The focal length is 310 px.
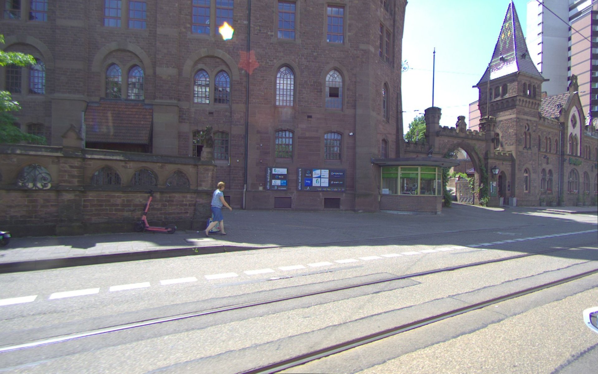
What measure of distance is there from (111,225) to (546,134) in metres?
38.9

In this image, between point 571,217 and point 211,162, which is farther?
point 571,217

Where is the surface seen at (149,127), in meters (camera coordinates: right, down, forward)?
(-8.70, -3.41, 17.54)

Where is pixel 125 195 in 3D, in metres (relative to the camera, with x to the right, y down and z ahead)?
(-5.11, 0.16, 8.92)

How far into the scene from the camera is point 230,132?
18186 mm

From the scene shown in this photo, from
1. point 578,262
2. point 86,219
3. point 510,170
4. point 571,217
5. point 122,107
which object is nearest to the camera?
point 578,262

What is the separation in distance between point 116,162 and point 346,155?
1290 cm

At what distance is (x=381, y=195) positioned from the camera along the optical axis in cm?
1912

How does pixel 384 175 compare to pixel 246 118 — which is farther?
pixel 384 175

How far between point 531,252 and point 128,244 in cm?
985

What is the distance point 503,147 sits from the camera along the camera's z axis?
28.5 meters

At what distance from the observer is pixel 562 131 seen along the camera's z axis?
32499mm

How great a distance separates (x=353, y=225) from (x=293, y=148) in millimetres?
7279

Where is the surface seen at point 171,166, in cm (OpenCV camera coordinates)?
(-409, -67, 964)

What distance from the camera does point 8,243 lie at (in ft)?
22.5

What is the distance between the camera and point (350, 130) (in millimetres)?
18762

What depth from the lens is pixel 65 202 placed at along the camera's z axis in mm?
8179

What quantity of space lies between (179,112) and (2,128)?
31.3ft

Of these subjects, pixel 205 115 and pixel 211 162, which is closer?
pixel 211 162

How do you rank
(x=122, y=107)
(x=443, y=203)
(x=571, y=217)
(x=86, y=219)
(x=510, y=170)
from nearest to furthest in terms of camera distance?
(x=86, y=219)
(x=122, y=107)
(x=571, y=217)
(x=443, y=203)
(x=510, y=170)

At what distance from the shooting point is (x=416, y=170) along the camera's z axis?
18.1 m

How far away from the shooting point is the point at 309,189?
18.6 m

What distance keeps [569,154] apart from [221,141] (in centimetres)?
3731
